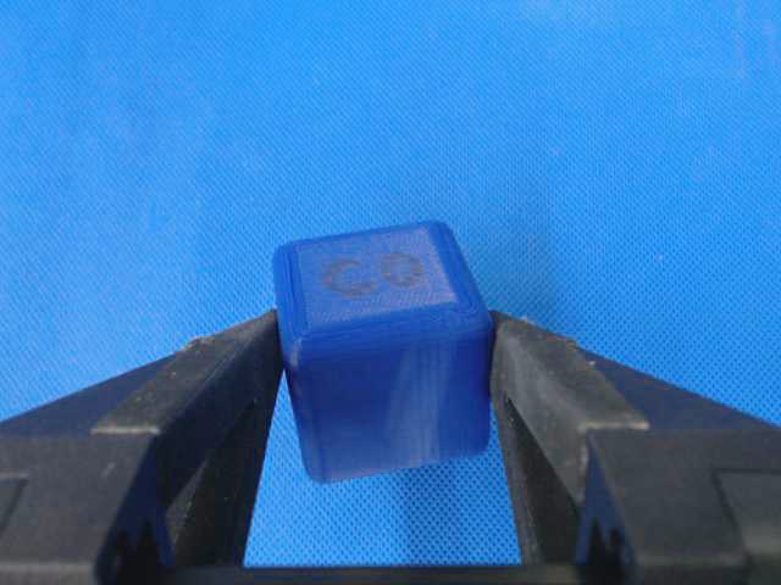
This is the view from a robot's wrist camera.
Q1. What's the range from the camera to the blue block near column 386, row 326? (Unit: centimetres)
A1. Approx. 13.3 cm

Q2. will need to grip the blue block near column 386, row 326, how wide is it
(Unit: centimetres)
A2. Approx. 3.6 cm

